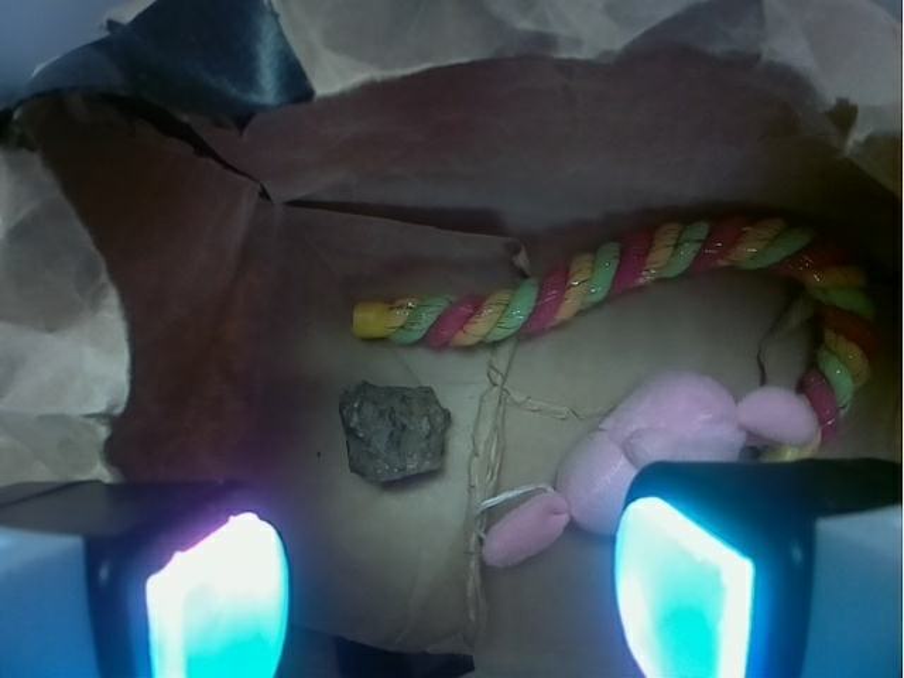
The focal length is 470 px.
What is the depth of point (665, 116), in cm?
12.0
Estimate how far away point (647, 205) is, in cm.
15.5
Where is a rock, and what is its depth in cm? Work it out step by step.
Position in the image: (393, 424)
Opposite edges: (347, 437), (450, 418)
Size in pixels = √((450 - 347)² + (437 - 418)²) = 105 px
Actual size ≈ 3.4 cm
Depth = focal length × actual size / size in pixels = 470 × 3.4 / 105 = 15.2 cm
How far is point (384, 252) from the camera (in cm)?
16.8
